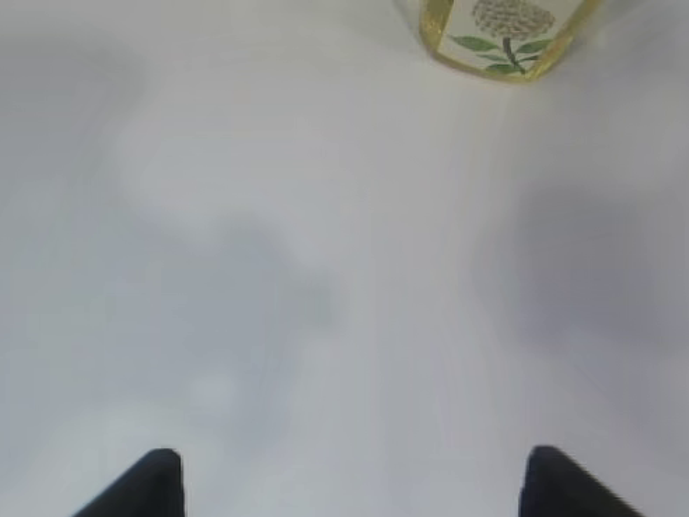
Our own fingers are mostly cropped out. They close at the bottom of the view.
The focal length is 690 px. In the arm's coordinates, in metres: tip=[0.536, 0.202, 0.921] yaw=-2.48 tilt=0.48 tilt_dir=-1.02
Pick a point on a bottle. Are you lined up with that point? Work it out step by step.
Bottle: at (510, 41)
Spot straight below the gripper: (326, 435)
Offset right in the image ≈ 0.065 m
Offset up in the image ≈ 0.146 m
Image right, in the arm's axes = (cos(yaw), sin(yaw)) = (cos(-2.48), sin(-2.48)) = (-0.789, -0.614)
Image up, in the arm's axes = (-sin(yaw), cos(yaw)) = (0.614, -0.789)
Move = offset right × image right + offset up × image up = 0.065 × (-0.789, -0.614) + 0.146 × (0.614, -0.789) = (0.038, -0.155) m
Target = tip + move = (0.536, 0.202) + (0.038, -0.155) = (0.574, 0.047) m
Length of the move = √(0.038² + (-0.155)²) = 0.160 m
Lined up (within 0.02 m)? 0.160 ≥ 0.02, so no
